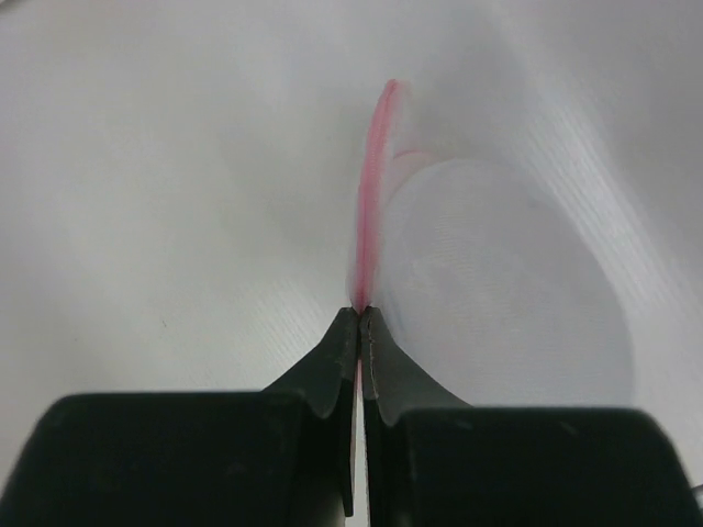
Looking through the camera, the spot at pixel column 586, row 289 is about 27 centimetres away.
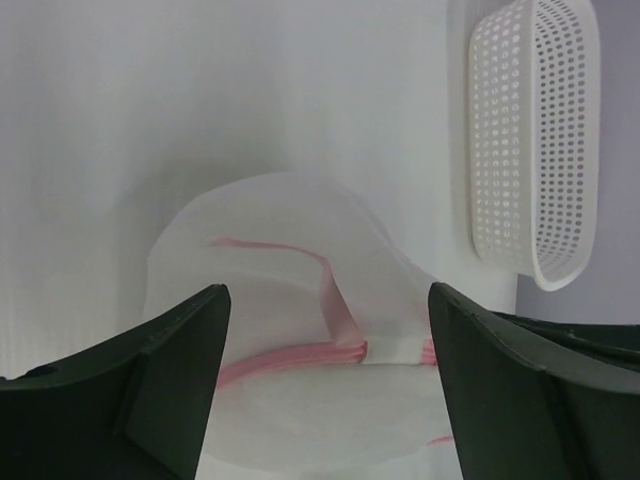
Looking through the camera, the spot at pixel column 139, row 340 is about 9 centimetres away.
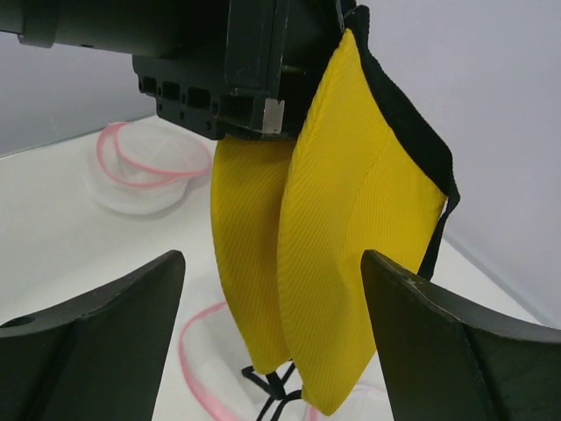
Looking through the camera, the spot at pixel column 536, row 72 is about 41 centimetres away.
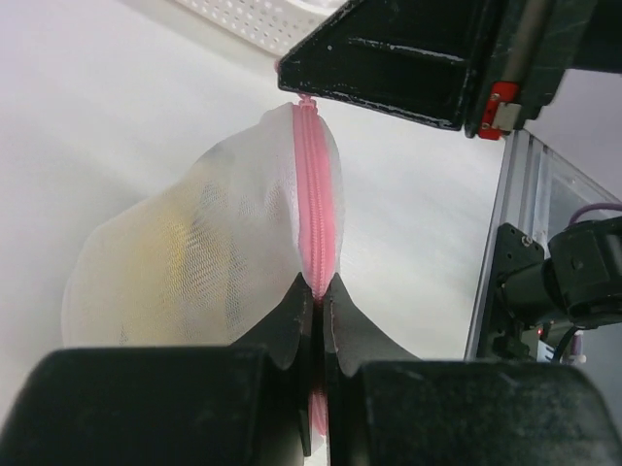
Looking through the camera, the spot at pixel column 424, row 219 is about 43 centimetres away.
